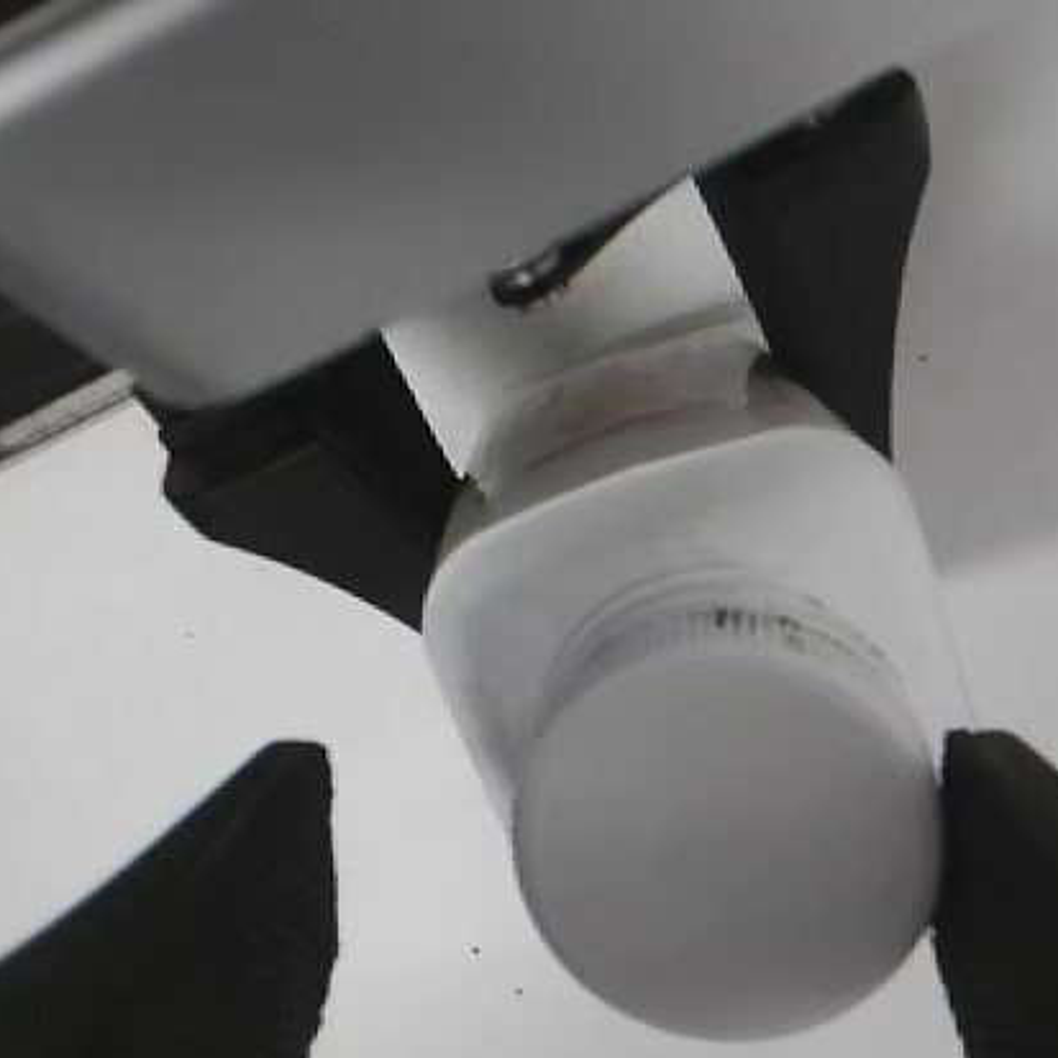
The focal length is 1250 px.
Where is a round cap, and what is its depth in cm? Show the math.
Pixel: (728, 846)
Opposite edges: (727, 605), (727, 1038)
Size in the image = 1038 - 605 = 433 px
Physical size ≈ 4.2 cm
Distance from the camera = focal length * physical size / size in the image = 1250 * 4.2 / 433 = 12.1 cm
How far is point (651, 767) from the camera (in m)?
0.11
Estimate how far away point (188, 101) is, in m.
0.06
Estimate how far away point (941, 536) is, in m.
0.24
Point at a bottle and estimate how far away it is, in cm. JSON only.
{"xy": [687, 639], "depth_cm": 11.4}
